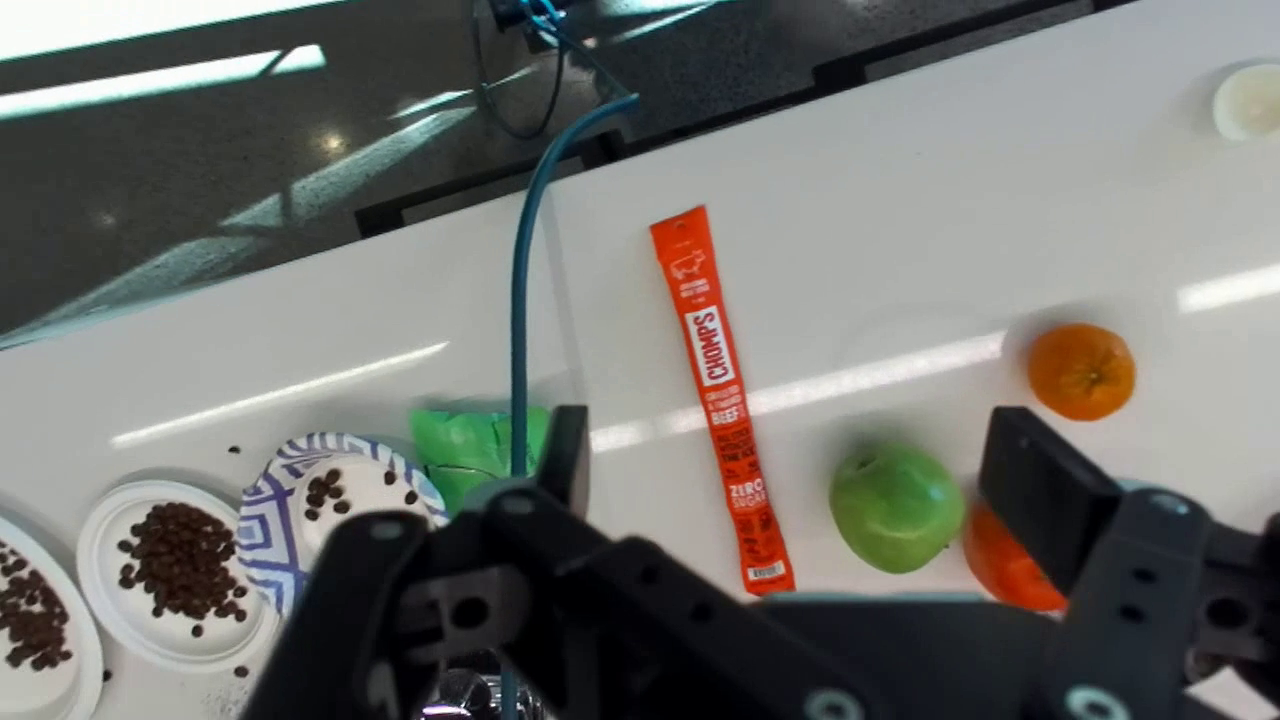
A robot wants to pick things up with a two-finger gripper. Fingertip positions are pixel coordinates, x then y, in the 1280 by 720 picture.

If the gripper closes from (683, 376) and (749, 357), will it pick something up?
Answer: Yes

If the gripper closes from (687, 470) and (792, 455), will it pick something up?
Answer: Yes

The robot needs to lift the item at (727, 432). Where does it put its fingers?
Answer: [[692, 425], [767, 408]]

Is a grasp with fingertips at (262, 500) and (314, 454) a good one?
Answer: No

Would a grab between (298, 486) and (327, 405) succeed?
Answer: No

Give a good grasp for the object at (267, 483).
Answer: [[284, 426], [324, 477]]

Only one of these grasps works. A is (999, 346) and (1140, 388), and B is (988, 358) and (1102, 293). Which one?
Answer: A

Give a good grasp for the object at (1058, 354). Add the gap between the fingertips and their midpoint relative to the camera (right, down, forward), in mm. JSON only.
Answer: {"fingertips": [[1031, 418], [1113, 310]], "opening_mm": 72, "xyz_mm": [239, 2, 413]}

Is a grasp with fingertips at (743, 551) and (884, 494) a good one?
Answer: No

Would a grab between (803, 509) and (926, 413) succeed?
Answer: No

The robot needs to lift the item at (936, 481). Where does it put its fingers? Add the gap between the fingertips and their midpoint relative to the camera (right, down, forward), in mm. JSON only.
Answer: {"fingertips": [[819, 527], [966, 466]], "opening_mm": 90, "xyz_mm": [142, 78, 424]}

